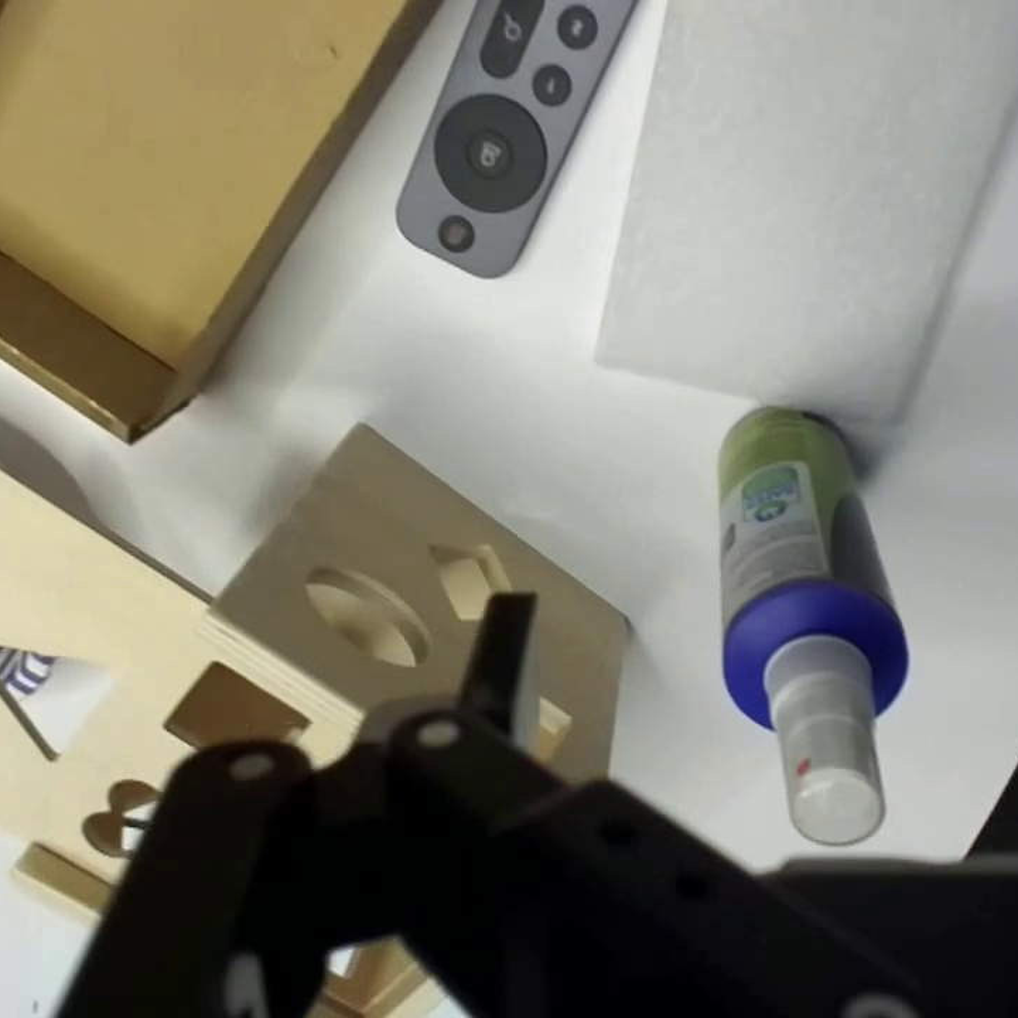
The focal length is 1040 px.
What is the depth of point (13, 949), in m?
0.568
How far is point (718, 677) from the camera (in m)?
0.456
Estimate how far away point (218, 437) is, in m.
0.418
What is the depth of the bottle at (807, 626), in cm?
27.9
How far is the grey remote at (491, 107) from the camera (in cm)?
34.7
